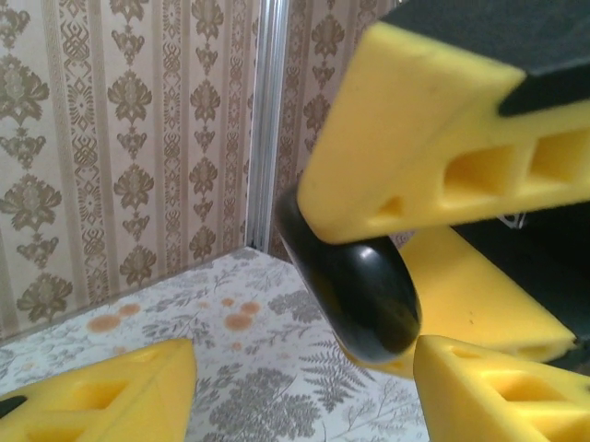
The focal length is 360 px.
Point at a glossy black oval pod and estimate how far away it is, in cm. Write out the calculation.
Pixel: (359, 281)
Edges: (311, 292), (393, 243)
Apparent size = sqrt((393 - 311)^2 + (292 - 243)^2) = 96 px
Actual size ≈ 2.1 cm
Distance = focal length * actual size / apparent size = 360 * 2.1 / 96 = 7.9 cm
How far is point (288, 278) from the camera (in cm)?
66.7
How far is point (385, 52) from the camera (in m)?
0.060
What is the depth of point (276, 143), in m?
0.758
